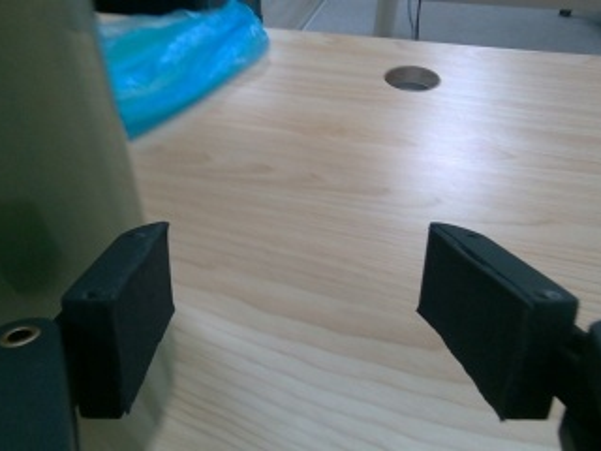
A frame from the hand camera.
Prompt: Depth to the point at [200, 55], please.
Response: 15.9 inches

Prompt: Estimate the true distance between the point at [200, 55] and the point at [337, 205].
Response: 9.5 inches

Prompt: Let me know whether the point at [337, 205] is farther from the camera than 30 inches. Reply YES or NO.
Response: NO

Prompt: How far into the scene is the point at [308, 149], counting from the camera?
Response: 12.4 inches

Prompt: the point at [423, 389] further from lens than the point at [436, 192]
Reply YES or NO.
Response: NO

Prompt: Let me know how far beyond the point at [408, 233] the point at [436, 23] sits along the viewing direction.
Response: 76.0 inches

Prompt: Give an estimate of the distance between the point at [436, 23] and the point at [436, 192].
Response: 88.6 inches

